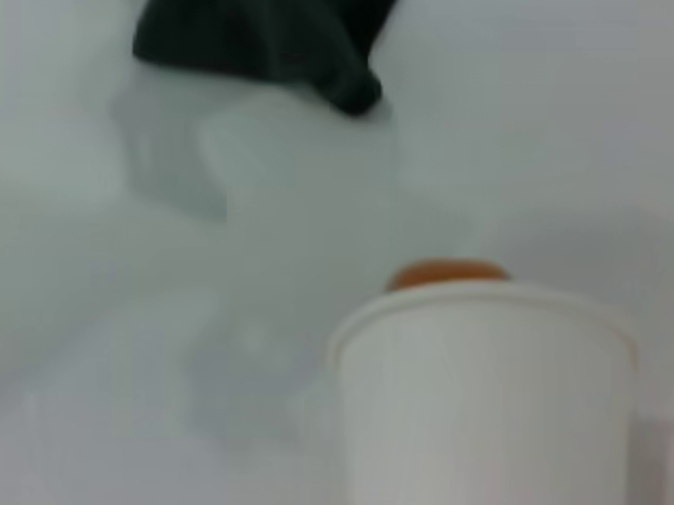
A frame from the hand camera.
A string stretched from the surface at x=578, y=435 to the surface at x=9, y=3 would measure 11in.
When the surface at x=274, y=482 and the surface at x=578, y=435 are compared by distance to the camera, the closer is the surface at x=578, y=435.
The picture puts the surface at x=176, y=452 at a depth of 14in.
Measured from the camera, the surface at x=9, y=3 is 18in away.
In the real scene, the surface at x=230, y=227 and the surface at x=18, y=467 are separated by 4in, point to point.
